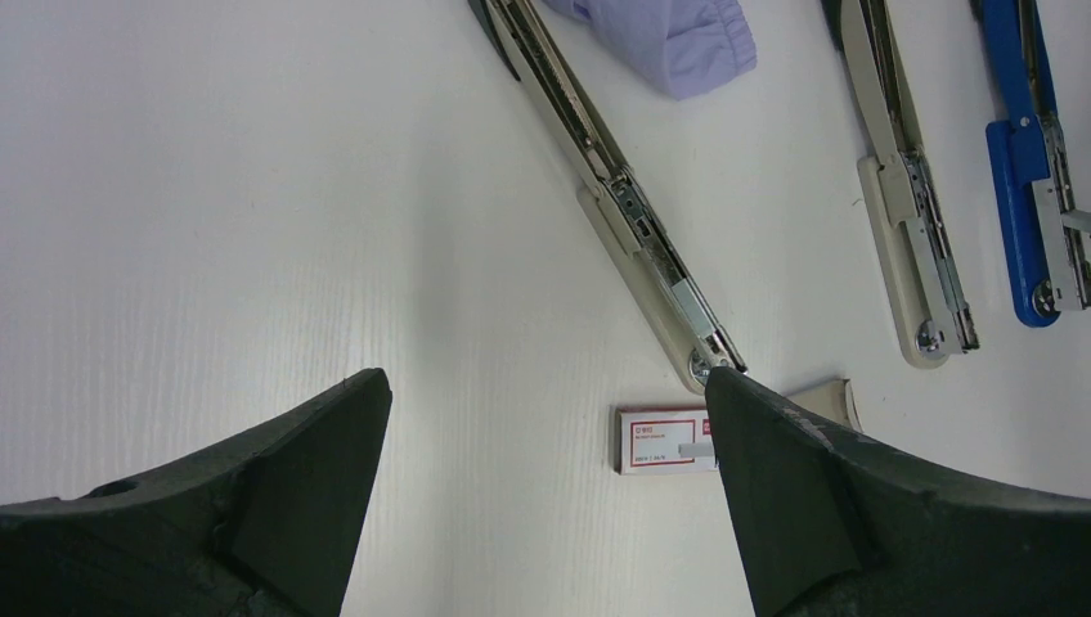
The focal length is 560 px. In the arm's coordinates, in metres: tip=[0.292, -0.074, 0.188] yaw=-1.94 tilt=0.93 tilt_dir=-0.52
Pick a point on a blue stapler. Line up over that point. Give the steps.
Blue stapler: pixel (1044, 224)
Going straight down, the gripper lands at: (490, 350)
Offset right in the picture: about 0.384 m
Offset up in the picture: about 0.083 m
Picture right, in the arm's axes = (cos(yaw), sin(yaw)) = (cos(-1.94), sin(-1.94)) = (-0.361, -0.933)
Picture up, in the arm's axes = (-sin(yaw), cos(yaw)) = (0.933, -0.361)
Move = offset right * picture right + offset up * picture up = 0.384 * (-0.361, -0.933) + 0.083 * (0.933, -0.361) = (-0.061, -0.388) m
New position = tip + move = (0.292, -0.074) + (-0.061, -0.388) = (0.231, -0.462) m
Length of the move = sqrt((-0.061)^2 + (-0.388)^2) = 0.393 m
Lined up before the move (within 0.02 m)? 0.393 >= 0.02, so no
